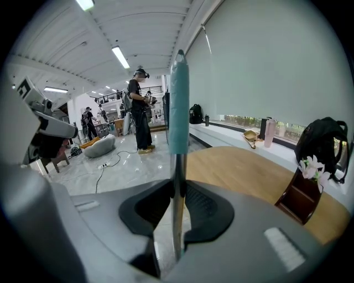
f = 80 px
How far does the camera sit from point [146, 144]?
A. 404.9 cm
B. 254.4 cm
C. 159.9 cm
D. 100.5 cm
C. 159.9 cm
How far does the camera sit from the pole at [177, 166]?
A. 48.7 cm
B. 27.5 cm
C. 8.8 cm
D. 15.6 cm
C. 8.8 cm
How far does the camera sit from point [226, 134]?
A. 62.0 cm
B. 101.2 cm
B. 101.2 cm
How far does the camera sit from point [235, 139]?
A. 134.4 cm
B. 83.7 cm
C. 52.2 cm
B. 83.7 cm
How far does the camera sit from point [197, 99]?
A. 352.2 cm
B. 193.0 cm
C. 642.5 cm
B. 193.0 cm
How far does the camera sit from point [222, 133]?
A. 107.3 cm
B. 152.9 cm
C. 310.5 cm
D. 217.9 cm
A. 107.3 cm
In terms of distance to the camera, which is greater: point [108, 163] or point [163, 170]?
A. point [163, 170]
B. point [108, 163]
B. point [108, 163]
Estimate the true distance between point [163, 170] and the pole at [177, 166].
A. 62.7 cm
B. 105.9 cm
B. 105.9 cm
